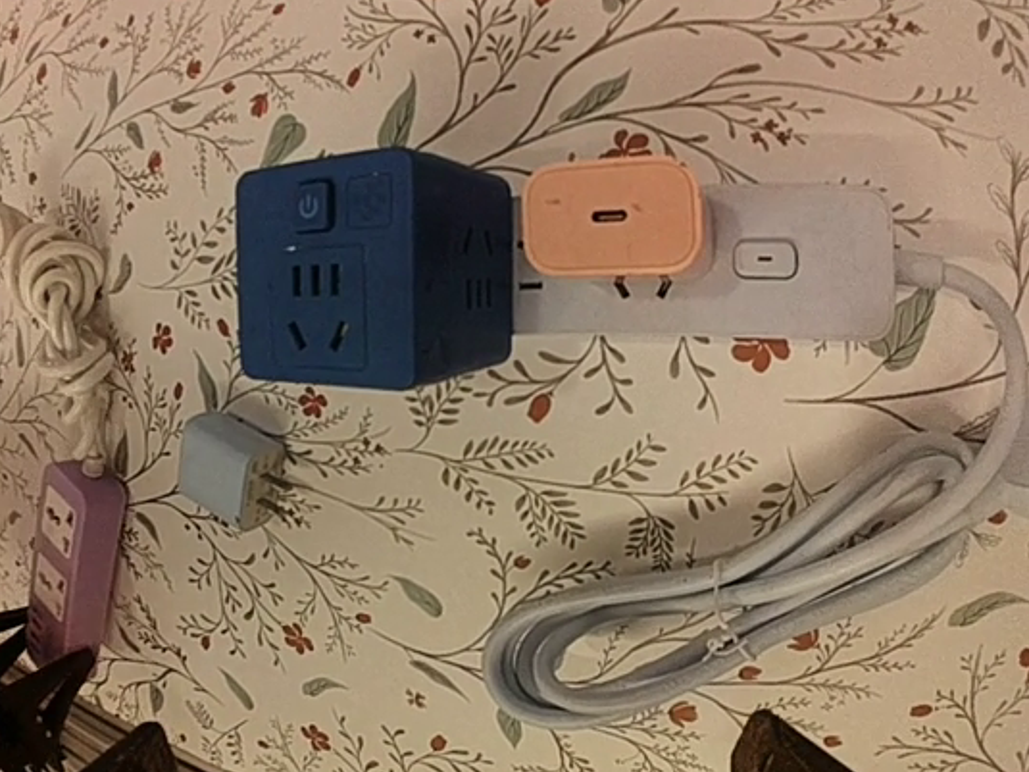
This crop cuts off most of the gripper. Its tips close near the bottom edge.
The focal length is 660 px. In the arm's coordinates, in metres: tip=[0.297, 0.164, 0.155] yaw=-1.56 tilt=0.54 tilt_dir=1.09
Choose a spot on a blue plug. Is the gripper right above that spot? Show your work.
Blue plug: at (377, 251)
Going straight down, the gripper lands at: (648, 502)
Gap right in the picture ≈ -0.049 m
Gap up in the picture ≈ 0.082 m
Picture right, in the arm's axes = (cos(yaw), sin(yaw)) = (cos(-1.56), sin(-1.56)) = (0.011, -1.000)
Picture up, in the arm's axes = (-sin(yaw), cos(yaw)) = (1.000, 0.011)
Move = gap right × picture right + gap up × picture up = -0.049 × (0.011, -1.000) + 0.082 × (1.000, 0.011) = (0.081, 0.050) m
New position = tip + move = (0.297, 0.164) + (0.081, 0.050) = (0.378, 0.214) m
Distance to move = √(0.081² + 0.050²) = 0.095 m
Lined up (within 0.02 m)? 0.095 ≥ 0.02, so no
